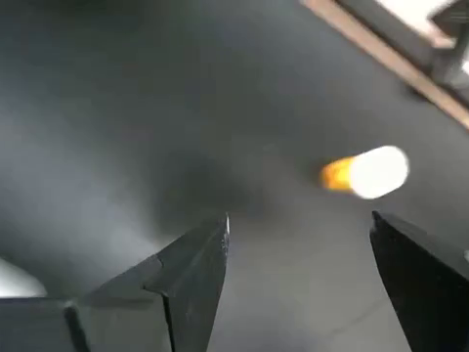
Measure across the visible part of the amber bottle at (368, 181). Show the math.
True size ≈ 2.8 cm
Opposite edges: (360, 153), (373, 198)
Size in the image = sqrt((373 - 360)^2 + (198 - 153)^2) = 47 px
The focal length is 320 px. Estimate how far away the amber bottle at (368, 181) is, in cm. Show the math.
Depth = focal length * true size / size in the image = 320 * 2.8 / 47 = 19.1 cm
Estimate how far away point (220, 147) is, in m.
0.230
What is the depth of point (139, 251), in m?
0.216
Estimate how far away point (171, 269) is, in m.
0.067
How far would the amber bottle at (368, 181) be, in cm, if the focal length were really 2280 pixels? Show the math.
Depth = focal length * true size / size in the image = 2280 * 2.8 / 47 = 135.8 cm
